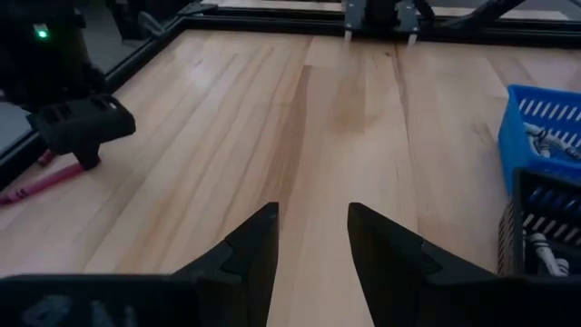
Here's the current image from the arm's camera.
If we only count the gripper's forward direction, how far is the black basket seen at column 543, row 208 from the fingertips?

98mm

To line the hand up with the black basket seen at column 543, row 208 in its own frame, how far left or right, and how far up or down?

Right: 177mm, down: 49mm

